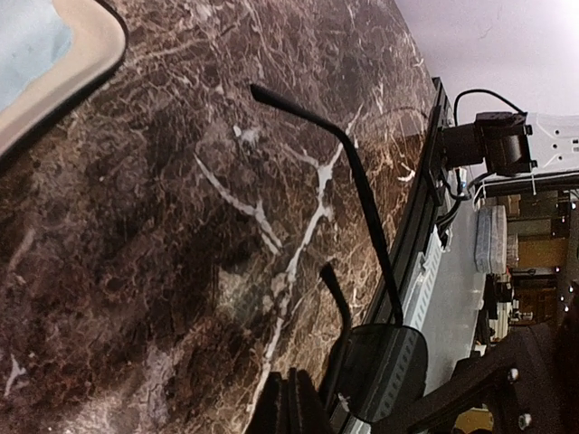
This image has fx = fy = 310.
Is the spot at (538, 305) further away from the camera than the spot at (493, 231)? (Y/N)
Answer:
Y
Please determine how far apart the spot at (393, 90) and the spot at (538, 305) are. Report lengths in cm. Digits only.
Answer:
557.0
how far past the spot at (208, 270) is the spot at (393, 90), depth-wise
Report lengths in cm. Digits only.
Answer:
18.6
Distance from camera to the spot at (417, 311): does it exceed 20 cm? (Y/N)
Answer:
Y
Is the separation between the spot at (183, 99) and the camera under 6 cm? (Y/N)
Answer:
N
